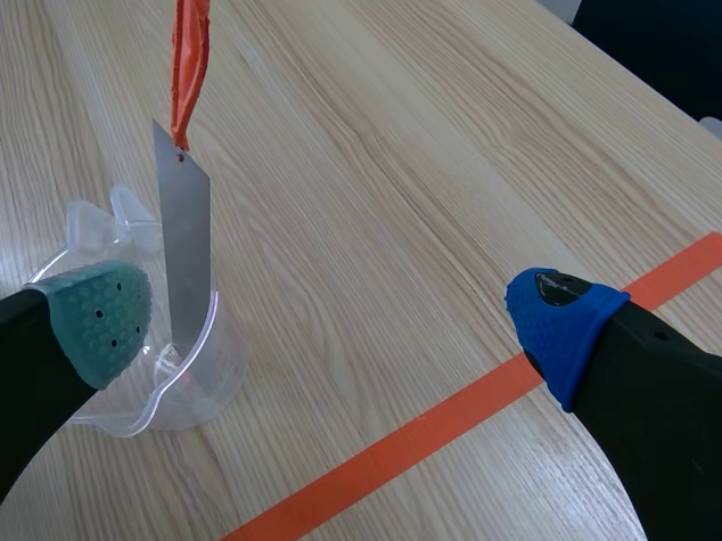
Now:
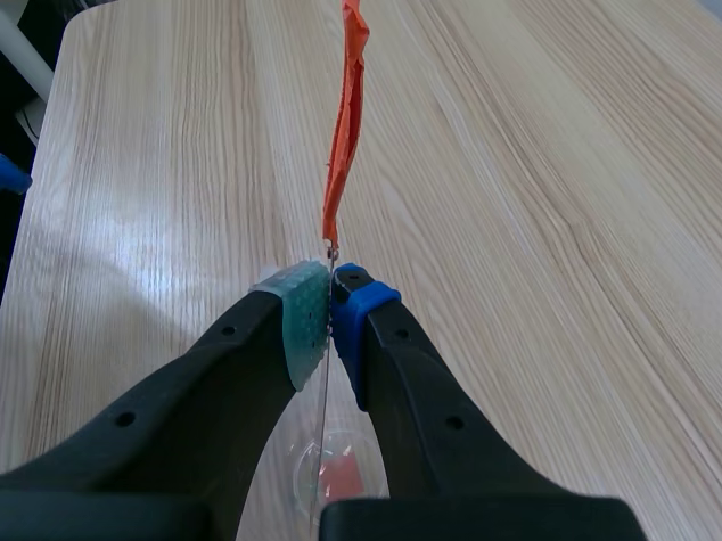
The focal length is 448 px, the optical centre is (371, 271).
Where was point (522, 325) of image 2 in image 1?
[326, 217]
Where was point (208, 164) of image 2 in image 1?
[30, 145]
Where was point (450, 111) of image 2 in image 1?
[251, 57]
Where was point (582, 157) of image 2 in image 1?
[364, 77]
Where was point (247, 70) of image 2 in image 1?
[53, 50]
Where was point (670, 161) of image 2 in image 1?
[432, 67]
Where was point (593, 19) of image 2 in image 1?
out of view
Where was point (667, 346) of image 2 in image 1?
[436, 207]
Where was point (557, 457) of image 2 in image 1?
[360, 305]
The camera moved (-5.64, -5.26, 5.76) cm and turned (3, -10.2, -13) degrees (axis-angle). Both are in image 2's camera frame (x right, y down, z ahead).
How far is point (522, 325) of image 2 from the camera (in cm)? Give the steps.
In image 1: (326, 217)
Lens distortion: small
Corrected for the turn = (326, 217) rotated by (-3, 10.2, 13) degrees = (416, 241)
Disparity in x = 416 - 522 = -106 px
Pixels from centre = 416 - 371 = 45 px
Depth = (focal length × move right - pixels from centre × move ahead) / disparity = (448 × (-5.64) - 45 × 5.76) / (-106) = (-2526.72 - 259.2) / (-106) = -2785.92 / (-106) = 26.3 cm
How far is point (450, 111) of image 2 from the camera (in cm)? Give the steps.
In image 1: (251, 57)
Lens distortion: small
Corrected for the turn = (251, 57) rotated by (-3, 10.2, 13) degrees = (380, 78)
Disparity in x = 380 - 450 = -70 px
Pixels from centre = 380 - 371 = 9 px
Depth = (focal length × move right - pixels from centre × move ahead) / disparity = (448 × (-5.64) - 9 × 5.76) / (-70) = (-2526.72 - 51.84) / (-70) = -2578.56 / (-70) = 36.8 cm
